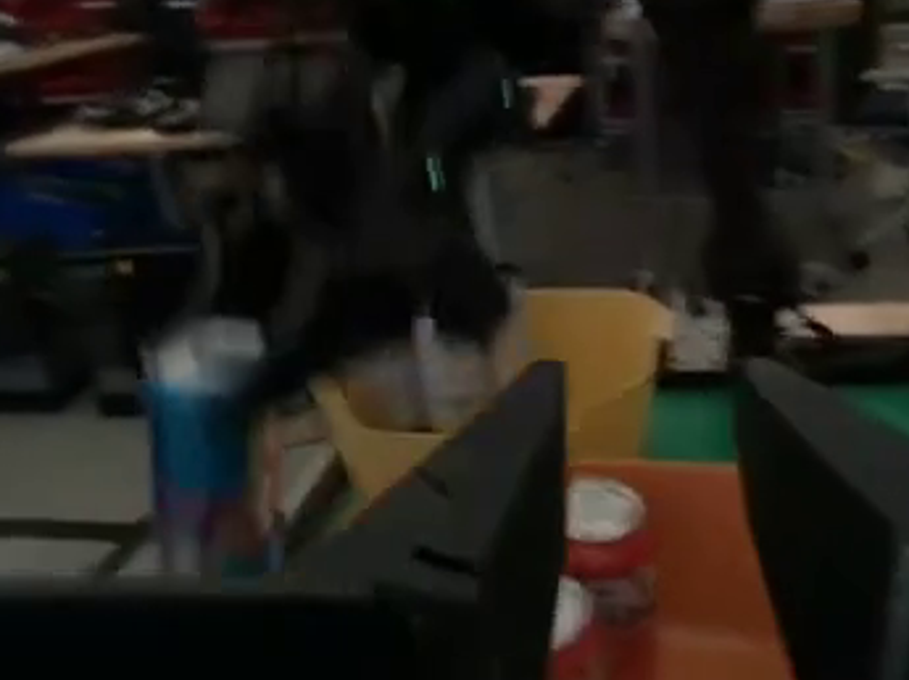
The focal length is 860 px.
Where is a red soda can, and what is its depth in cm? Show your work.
Position in the image: (607, 538)
Edges: (611, 481), (611, 625)
Size in the image = 625 - 481 = 144 px
True size ≈ 8.0 cm
Depth = focal length · true size / size in the image = 860 · 8.0 / 144 = 47.8 cm
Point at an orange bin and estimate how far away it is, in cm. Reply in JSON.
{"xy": [702, 668], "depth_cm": 52.2}
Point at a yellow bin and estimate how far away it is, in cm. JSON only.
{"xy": [596, 328], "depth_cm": 79.2}
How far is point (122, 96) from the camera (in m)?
3.104
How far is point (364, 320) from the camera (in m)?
0.346
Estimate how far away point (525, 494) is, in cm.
7.3
